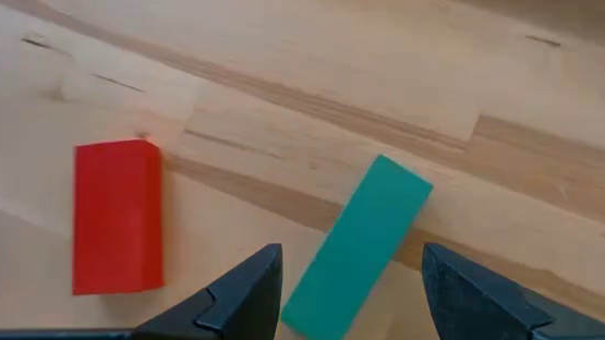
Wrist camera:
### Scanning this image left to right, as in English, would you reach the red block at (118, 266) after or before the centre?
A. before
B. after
A. before

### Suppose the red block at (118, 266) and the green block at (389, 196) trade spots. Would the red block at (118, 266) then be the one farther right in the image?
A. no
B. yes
B. yes

